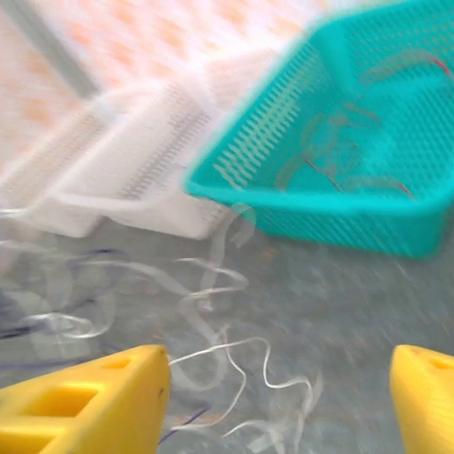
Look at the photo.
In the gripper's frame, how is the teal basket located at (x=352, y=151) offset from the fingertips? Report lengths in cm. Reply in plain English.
The fingertips will meet the teal basket located at (x=352, y=151) after a gripper-frame move of 9.0 centimeters right, 4.7 centimeters down and 38.2 centimeters forward.
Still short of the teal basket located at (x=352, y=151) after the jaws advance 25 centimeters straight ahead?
yes
